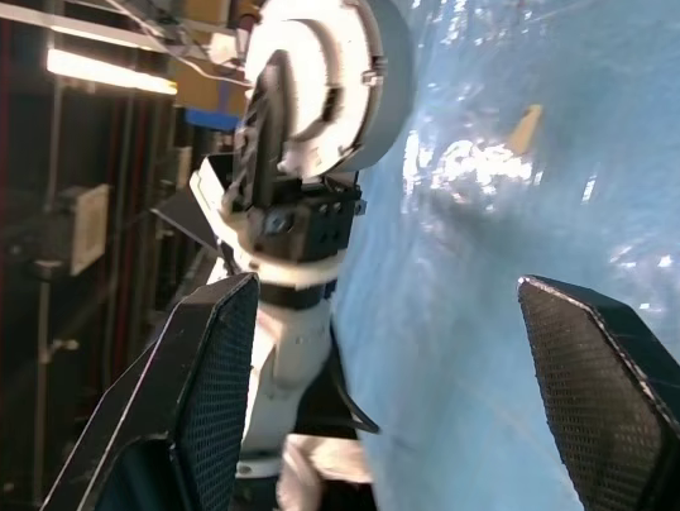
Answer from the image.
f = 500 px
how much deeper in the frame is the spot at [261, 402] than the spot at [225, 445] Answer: That's about 21.7 centimeters.
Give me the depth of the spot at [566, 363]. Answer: Its depth is about 8.4 centimeters.
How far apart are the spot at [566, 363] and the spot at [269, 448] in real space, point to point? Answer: 26.5 centimeters or so.
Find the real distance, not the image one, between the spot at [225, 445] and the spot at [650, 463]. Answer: Straight line: 5.8 centimeters.
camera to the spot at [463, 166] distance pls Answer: Close to 30.0 centimeters.
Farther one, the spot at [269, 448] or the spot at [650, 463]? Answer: It would be the spot at [269, 448].
